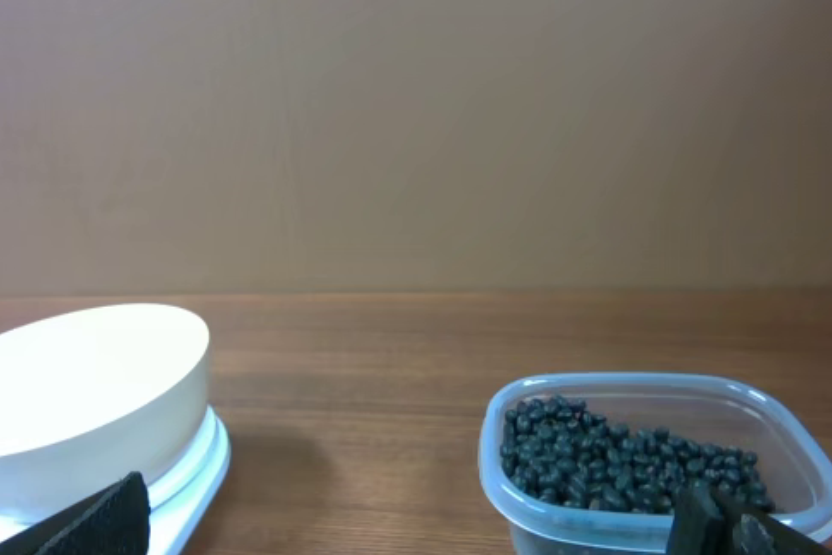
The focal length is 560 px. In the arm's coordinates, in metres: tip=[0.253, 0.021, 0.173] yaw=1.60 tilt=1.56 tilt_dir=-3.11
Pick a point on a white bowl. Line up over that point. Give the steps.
White bowl: at (60, 408)
Where the gripper would land: below the image
Gap right in the image ≈ -0.261 m
Gap up in the image ≈ 0.243 m
Image right, in the arm's axes = (cos(yaw), sin(yaw)) = (cos(1.60), sin(1.60)) = (-0.029, 1.000)
Image up, in the arm's axes = (-sin(yaw), cos(yaw)) = (-1.000, -0.029)
Move = gap right × image right + gap up × image up = -0.261 × (-0.029, 1.000) + 0.243 × (-1.000, -0.029) = (-0.235, -0.268) m
Goal = tip + move = (0.253, 0.021) + (-0.235, -0.268) = (0.018, -0.247) m
Distance to move = √((-0.235)² + (-0.268)²) = 0.356 m
Lined up to begin with (within 0.02 m)? 0.356 ≥ 0.02, so no
